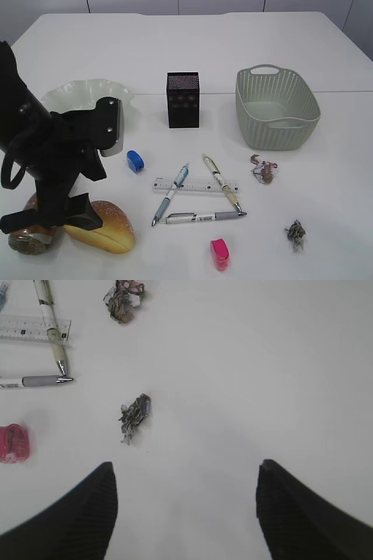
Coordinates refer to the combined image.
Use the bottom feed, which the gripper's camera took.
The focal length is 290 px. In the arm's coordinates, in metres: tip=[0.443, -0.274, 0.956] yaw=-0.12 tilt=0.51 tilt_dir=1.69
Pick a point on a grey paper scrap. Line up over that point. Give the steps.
Grey paper scrap: pixel (134, 415)
Spot straight below the gripper: (204, 444)
Gap right in the picture ~ -0.072 m
Gap up in the picture ~ 0.033 m
Picture right, in the arm's axes = (cos(yaw), sin(yaw)) = (cos(-0.12), sin(-0.12)) = (0.993, -0.120)
Picture up, in the arm's axes = (-sin(yaw), cos(yaw)) = (0.120, 0.993)
Move = gap right * picture right + gap up * picture up = -0.072 * (0.993, -0.120) + 0.033 * (0.120, 0.993) = (-0.068, 0.041) m
New position = tip + move = (0.443, -0.274) + (-0.068, 0.041) = (0.375, -0.233) m
Distance to move = sqrt((-0.068)**2 + 0.041**2) = 0.079 m
Lined up before moving (within 0.02 m)? 0.079 >= 0.02, so no
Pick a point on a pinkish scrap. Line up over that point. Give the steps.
Pinkish scrap: pixel (123, 300)
Spot straight below the gripper: (204, 444)
Gap right in the picture ~ -0.087 m
Gap up in the picture ~ 0.159 m
Picture right, in the arm's axes = (cos(yaw), sin(yaw)) = (cos(-0.12), sin(-0.12)) = (0.993, -0.120)
Picture up, in the arm's axes = (-sin(yaw), cos(yaw)) = (0.120, 0.993)
Move = gap right * picture right + gap up * picture up = -0.087 * (0.993, -0.120) + 0.159 * (0.120, 0.993) = (-0.067, 0.168) m
New position = tip + move = (0.443, -0.274) + (-0.067, 0.168) = (0.376, -0.106) m
Distance to move = sqrt((-0.067)**2 + 0.168**2) = 0.181 m
Lined up before moving (within 0.02 m)? 0.181 >= 0.02, so no
